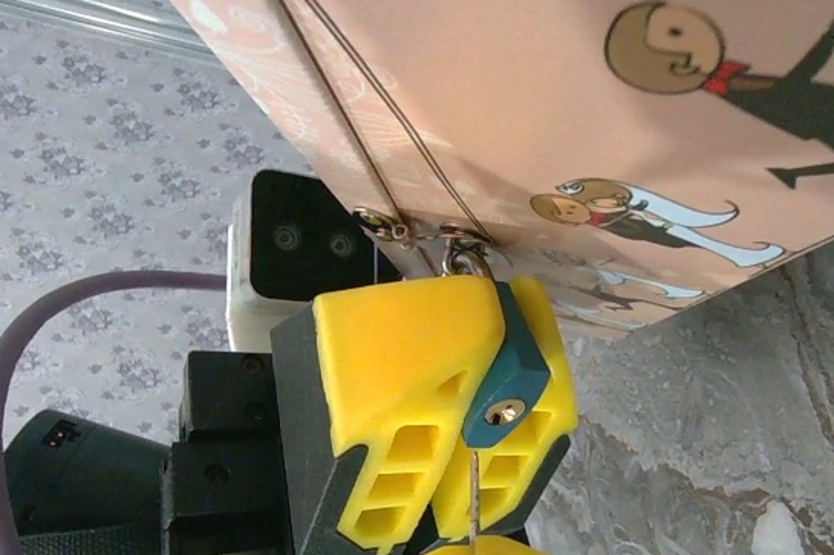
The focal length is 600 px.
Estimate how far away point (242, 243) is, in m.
0.18
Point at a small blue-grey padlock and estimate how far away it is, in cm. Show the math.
Location: (513, 379)
Opposite edges: (492, 366), (549, 380)
Size in pixels = √((549 − 492)² + (380 − 366)²) = 59 px
Actual size ≈ 1.1 cm
Distance from the camera = focal length × actual size / size in pixels = 600 × 1.1 / 59 = 11.2 cm
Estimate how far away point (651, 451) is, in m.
0.25
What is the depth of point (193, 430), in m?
0.15
